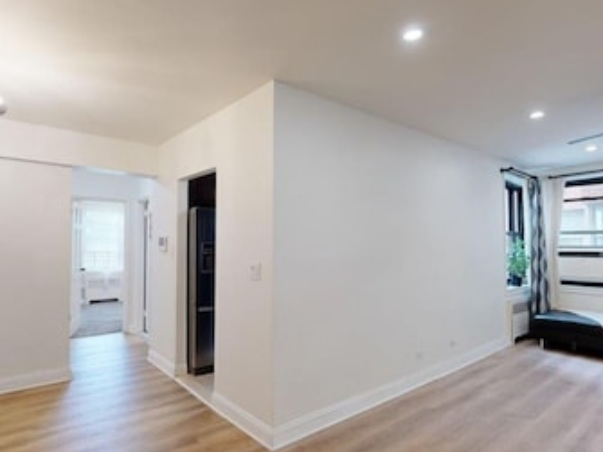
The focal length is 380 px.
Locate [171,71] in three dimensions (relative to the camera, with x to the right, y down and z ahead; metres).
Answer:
(-0.92, -1.09, 2.67)

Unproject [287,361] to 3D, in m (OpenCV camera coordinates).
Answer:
(-0.12, 1.01, 2.83)

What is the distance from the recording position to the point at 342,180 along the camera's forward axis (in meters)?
3.29

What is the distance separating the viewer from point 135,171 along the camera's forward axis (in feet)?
14.7

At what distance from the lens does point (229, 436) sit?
283 cm

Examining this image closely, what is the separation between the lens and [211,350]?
4297 mm

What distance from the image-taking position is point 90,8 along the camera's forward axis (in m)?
1.96

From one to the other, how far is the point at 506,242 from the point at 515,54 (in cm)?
388

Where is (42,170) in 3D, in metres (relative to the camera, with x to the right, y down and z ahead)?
(-2.74, -0.58, 3.92)

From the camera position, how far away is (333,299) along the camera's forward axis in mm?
3183

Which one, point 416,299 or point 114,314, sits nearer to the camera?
point 416,299

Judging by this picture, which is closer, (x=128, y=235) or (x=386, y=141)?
(x=386, y=141)

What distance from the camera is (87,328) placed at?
6413 mm

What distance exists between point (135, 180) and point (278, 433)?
5.23 metres

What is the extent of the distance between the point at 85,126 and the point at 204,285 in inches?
83.0

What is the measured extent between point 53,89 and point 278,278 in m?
2.32

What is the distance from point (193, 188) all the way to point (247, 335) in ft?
7.30

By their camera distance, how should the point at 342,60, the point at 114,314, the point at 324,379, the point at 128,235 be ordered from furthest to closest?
the point at 114,314, the point at 128,235, the point at 324,379, the point at 342,60

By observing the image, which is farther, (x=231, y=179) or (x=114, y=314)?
(x=114, y=314)

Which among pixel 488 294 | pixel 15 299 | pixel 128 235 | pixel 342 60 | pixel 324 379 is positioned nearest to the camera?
pixel 342 60

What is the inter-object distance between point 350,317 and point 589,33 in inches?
98.9

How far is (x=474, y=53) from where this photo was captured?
2.54 metres

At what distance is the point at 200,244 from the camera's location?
425 cm
